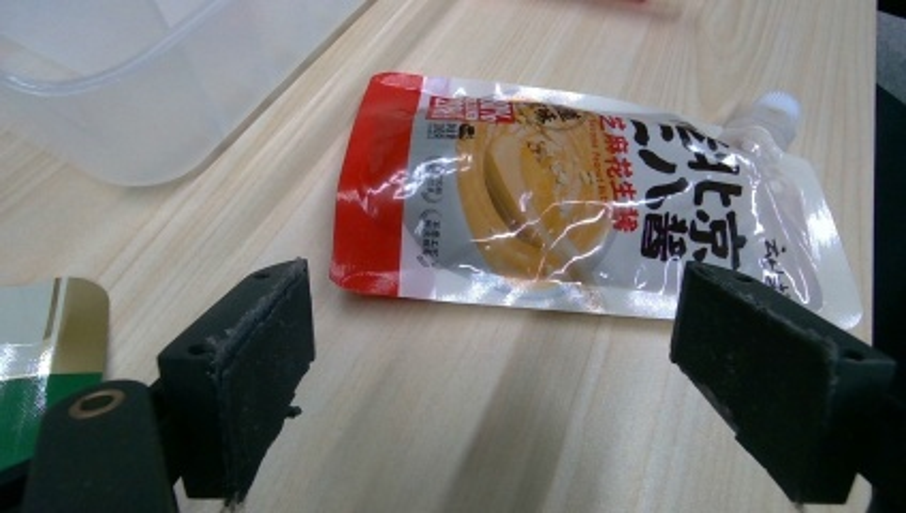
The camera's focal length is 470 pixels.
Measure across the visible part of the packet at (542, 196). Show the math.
Actual size ≈ 16.2 cm
Endpoints: (340, 183), (830, 216)
Size in the image = √((830 − 340)² + (216 − 183)²) = 491 px
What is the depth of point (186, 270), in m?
0.140
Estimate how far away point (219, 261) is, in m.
0.142
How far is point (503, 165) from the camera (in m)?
0.142
